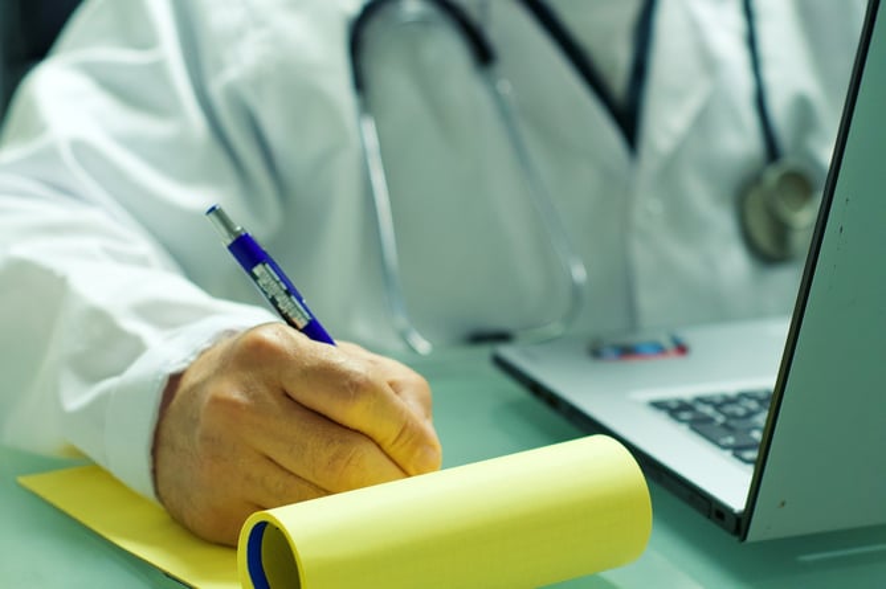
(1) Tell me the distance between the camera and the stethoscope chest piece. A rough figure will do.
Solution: 934 mm
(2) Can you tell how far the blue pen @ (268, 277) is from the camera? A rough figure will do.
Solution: 608 mm
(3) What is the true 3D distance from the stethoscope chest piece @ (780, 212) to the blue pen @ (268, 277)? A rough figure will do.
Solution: 429 mm
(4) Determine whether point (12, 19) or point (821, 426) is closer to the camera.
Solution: point (821, 426)
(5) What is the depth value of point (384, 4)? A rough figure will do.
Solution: 904 mm
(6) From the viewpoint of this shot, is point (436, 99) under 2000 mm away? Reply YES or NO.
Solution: YES
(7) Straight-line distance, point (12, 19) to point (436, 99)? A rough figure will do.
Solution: 318 mm
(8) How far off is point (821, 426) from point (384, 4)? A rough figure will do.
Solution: 452 mm
